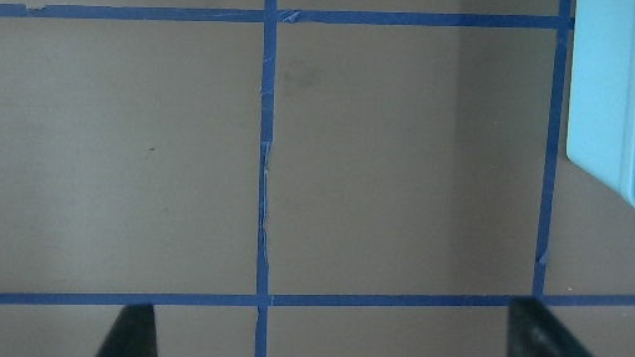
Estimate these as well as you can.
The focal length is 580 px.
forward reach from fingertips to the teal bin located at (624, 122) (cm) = 24.5
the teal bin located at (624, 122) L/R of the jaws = right
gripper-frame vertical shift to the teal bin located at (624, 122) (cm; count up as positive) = 1.8
